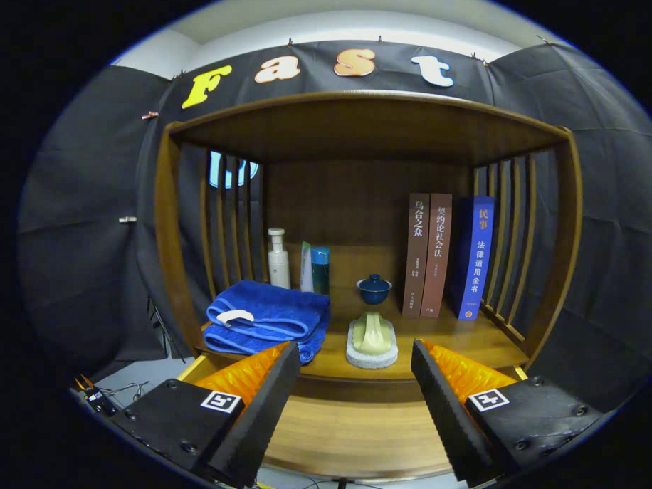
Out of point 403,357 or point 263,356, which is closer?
point 263,356

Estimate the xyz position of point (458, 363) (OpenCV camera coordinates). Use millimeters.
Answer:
(68, 72, 93)

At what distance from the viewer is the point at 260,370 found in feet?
0.340

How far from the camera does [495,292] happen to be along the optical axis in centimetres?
39.1

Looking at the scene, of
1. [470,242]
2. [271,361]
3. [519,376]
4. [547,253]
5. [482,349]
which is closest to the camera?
[271,361]

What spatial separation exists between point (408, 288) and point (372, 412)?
267mm

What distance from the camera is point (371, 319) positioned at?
318 mm

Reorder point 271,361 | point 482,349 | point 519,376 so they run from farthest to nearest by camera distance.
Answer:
point 482,349, point 519,376, point 271,361

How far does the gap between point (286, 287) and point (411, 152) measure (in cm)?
42.4

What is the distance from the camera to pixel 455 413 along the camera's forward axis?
0.174 feet

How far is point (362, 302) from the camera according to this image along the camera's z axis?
0.500 metres

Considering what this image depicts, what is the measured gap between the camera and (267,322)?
0.315 metres

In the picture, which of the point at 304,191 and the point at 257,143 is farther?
the point at 304,191

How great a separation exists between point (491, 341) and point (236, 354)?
0.413 m

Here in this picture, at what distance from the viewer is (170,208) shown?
0.273m

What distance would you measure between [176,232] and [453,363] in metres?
0.358

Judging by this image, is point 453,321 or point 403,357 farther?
point 453,321

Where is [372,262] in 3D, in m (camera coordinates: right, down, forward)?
(0.116, 0.051, 0.574)

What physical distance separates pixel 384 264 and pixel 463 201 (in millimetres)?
265

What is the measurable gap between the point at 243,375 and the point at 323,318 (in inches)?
12.30

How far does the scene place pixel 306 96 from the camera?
20.8 cm

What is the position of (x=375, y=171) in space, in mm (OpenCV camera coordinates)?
(116, -205, 535)

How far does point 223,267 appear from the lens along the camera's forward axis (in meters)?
0.424
